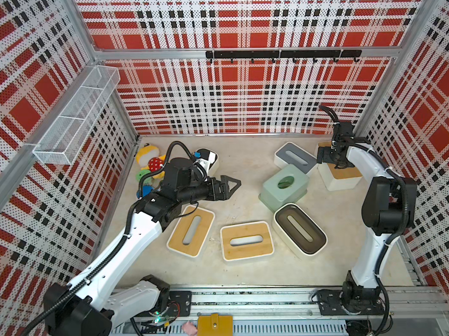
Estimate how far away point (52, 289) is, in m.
0.396
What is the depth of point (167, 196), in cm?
57.5
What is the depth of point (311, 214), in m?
0.952
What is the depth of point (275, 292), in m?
0.780
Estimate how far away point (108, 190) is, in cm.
103.2
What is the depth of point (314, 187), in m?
1.029
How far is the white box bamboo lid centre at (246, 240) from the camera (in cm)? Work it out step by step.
Edge pixels: (244, 223), (249, 258)
Actual size ≈ 12.1 cm
Size in pixels = √((249 − 244)² + (258 − 223)²) = 35 px
Focal length ≈ 230 px
Distance = focal length × actual size ÷ size in pixels = 230 × 12.1 ÷ 35 = 79.5 cm
